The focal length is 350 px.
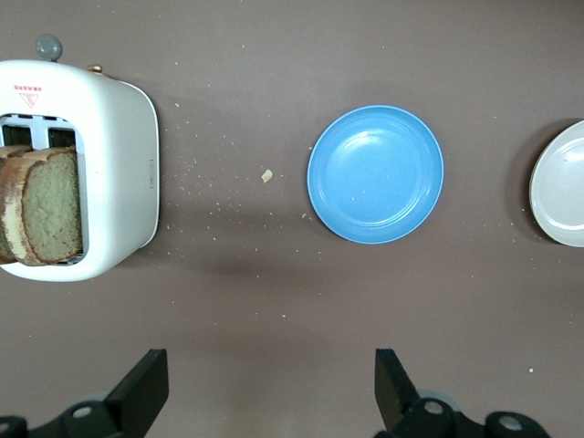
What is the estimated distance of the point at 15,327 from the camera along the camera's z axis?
548 mm

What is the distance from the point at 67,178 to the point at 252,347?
37.5 cm

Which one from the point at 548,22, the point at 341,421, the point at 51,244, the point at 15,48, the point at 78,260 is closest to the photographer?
the point at 51,244

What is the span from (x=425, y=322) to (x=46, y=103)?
1.943 ft

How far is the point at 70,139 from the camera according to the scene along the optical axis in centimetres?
38.1

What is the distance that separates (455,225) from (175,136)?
44.3 cm

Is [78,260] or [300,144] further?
[300,144]

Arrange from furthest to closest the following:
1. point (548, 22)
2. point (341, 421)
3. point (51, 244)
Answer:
point (341, 421)
point (548, 22)
point (51, 244)

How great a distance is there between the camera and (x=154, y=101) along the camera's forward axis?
487 millimetres

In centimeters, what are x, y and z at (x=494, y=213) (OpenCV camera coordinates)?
(31.2, -1.4, 55.1)

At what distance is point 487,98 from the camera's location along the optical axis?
0.51 m

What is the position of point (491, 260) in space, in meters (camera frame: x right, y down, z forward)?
(0.318, 0.061, 0.569)

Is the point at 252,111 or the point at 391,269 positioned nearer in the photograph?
the point at 252,111

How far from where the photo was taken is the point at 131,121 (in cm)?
39.9

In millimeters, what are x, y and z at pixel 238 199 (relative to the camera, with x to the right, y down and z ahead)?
(-83, -35, 524)

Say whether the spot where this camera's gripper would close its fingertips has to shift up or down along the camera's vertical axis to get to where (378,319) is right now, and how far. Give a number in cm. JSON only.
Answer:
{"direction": "down", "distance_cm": 9.8}

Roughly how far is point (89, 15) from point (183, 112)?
0.17 m

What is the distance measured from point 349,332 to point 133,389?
0.50 meters

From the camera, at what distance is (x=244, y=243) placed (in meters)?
0.54

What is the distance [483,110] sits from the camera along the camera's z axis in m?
0.52

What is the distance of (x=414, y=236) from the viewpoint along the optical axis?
55.4 cm

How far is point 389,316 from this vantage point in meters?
0.58

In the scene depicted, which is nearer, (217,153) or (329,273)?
(217,153)

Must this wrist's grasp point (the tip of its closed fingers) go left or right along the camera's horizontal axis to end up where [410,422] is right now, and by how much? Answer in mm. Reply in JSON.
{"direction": "right", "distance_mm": 42}

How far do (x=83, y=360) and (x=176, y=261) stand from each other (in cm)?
23.3

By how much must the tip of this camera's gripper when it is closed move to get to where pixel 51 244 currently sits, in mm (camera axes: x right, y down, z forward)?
(-218, -42, 165)

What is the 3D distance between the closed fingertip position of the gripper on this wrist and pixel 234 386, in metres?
0.49
